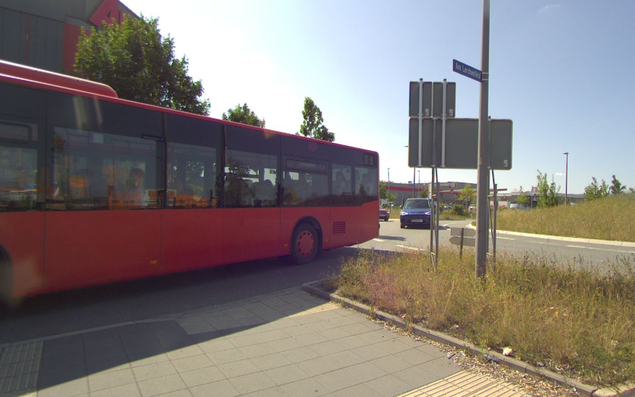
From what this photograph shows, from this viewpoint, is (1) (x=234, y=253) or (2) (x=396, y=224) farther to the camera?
(2) (x=396, y=224)

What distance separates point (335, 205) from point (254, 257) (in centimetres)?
281

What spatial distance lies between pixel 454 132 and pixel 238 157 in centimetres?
563

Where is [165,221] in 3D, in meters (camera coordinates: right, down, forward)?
(-2.37, 0.35, 6.21)

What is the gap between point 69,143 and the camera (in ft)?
24.0

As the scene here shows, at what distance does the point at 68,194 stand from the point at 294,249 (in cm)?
425

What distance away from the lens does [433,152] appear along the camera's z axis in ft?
22.8

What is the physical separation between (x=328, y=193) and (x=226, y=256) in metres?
3.80

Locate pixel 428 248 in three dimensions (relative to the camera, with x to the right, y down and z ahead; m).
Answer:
(2.02, 0.88, 6.92)

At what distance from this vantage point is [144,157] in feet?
27.8

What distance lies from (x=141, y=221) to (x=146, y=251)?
439 millimetres

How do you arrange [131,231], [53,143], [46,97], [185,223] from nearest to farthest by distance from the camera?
1. [46,97]
2. [131,231]
3. [185,223]
4. [53,143]

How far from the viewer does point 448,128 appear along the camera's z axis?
6978 millimetres

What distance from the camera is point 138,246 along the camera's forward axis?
5.91m

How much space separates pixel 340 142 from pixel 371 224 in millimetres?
2657

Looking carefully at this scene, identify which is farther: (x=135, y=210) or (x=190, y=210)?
(x=190, y=210)

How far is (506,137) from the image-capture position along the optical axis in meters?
6.87

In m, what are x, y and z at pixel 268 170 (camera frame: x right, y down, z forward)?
(-1.26, -0.72, 10.20)

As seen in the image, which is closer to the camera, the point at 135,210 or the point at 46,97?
the point at 46,97

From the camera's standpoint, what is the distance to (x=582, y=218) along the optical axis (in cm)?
1672

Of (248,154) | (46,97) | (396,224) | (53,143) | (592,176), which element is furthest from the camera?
(592,176)

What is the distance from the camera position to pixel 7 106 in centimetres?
477

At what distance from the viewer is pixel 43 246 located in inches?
213
